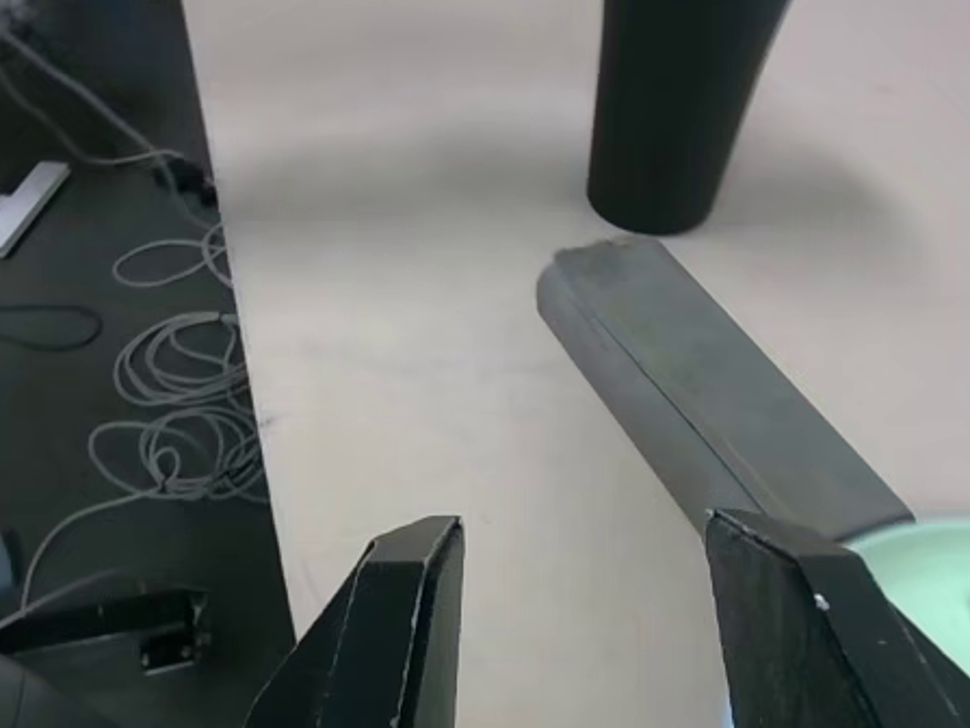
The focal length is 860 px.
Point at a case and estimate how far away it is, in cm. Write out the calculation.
Location: (713, 406)
Edge pixels: (650, 463), (766, 355)
Size in pixels = √((766 − 650)² + (463 − 355)²) = 158 px
Physical size ≈ 5.1 cm
Depth = focal length × physical size ÷ size in pixels = 860 × 5.1 ÷ 158 = 27.8 cm
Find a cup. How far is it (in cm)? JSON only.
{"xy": [687, 72], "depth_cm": 30.0}
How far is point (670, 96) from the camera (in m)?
0.307
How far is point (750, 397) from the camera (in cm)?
25.8
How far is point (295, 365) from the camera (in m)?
0.287
